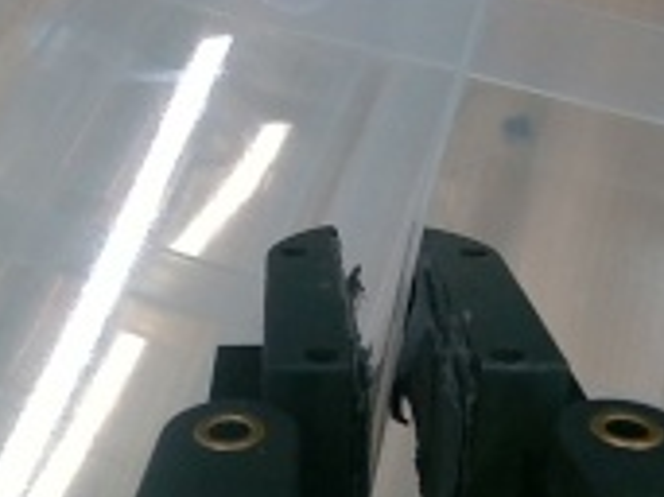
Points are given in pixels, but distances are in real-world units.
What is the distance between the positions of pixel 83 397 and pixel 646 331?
20.4 cm

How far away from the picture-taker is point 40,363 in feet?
0.96

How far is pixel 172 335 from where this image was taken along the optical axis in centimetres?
29.5

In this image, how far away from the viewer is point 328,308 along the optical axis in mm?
93

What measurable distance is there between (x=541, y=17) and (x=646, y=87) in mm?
57

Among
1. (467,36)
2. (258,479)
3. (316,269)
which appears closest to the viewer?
(258,479)

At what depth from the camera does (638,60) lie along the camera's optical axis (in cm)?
37.2

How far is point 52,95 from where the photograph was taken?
350 mm

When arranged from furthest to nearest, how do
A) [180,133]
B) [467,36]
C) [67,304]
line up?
1. [467,36]
2. [180,133]
3. [67,304]

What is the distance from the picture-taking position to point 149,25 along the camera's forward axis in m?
0.37

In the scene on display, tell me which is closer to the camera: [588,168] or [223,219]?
[223,219]

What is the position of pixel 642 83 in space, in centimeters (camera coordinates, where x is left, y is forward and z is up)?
(-13.2, 36.6, 6.9)

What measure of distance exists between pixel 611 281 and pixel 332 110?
0.13 meters

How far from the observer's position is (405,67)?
35.3cm

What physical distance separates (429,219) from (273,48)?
97mm

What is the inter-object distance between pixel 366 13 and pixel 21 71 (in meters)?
0.15

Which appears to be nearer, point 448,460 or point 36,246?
point 448,460

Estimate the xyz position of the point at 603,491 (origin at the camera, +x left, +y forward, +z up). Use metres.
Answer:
(-0.021, 0.064, -0.019)

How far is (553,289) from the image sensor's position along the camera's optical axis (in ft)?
1.05

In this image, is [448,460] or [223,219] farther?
[223,219]

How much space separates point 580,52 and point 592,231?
90 millimetres

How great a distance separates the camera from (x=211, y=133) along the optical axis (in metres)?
0.34

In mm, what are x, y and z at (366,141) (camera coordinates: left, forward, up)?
(-14, 336, 41)
